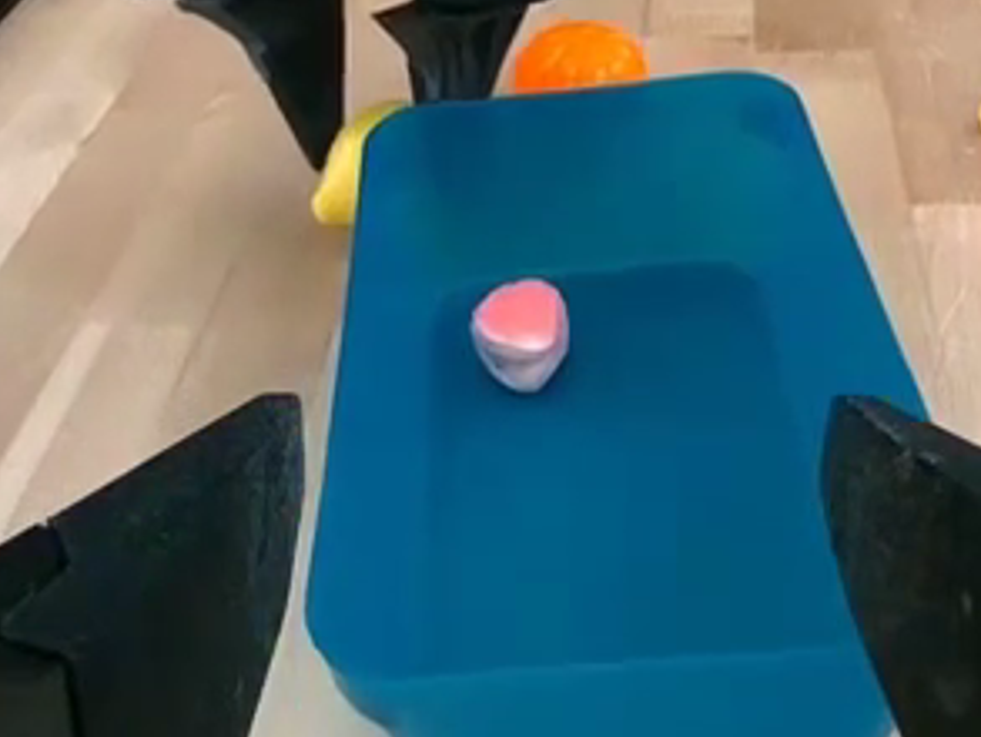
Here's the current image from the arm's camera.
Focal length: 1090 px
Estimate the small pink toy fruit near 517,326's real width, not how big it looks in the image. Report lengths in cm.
2.9 cm

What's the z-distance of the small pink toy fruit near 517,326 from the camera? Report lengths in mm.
311 mm

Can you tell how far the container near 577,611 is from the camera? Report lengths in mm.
267 mm

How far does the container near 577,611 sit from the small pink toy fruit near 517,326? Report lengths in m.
0.082 m

